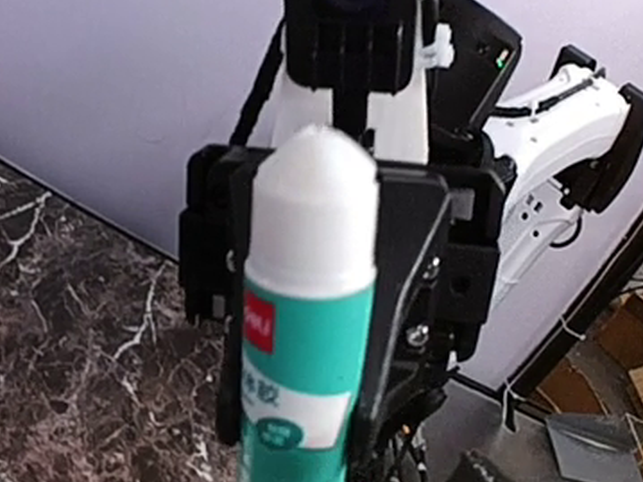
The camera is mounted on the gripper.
Compare the depth of the spot at pixel (11, 178) and the spot at pixel (602, 373); which is closer to the camera? -> The spot at pixel (11, 178)
Tell me the distance between the spot at pixel (11, 178) and the spot at pixel (591, 470). -> 912 mm
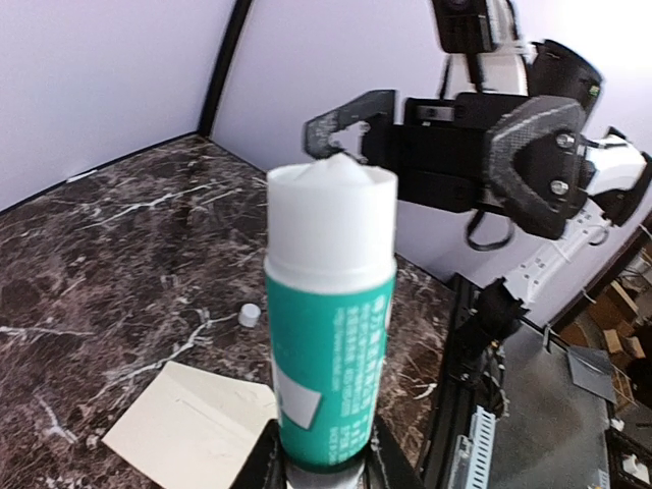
Compare the depth of the spot at pixel (128, 366) and the spot at pixel (229, 58); which is closer to the camera? -> The spot at pixel (128, 366)
Tell me the distance between the spot at pixel (128, 366) and the spot at pixel (582, 454). -> 797 mm
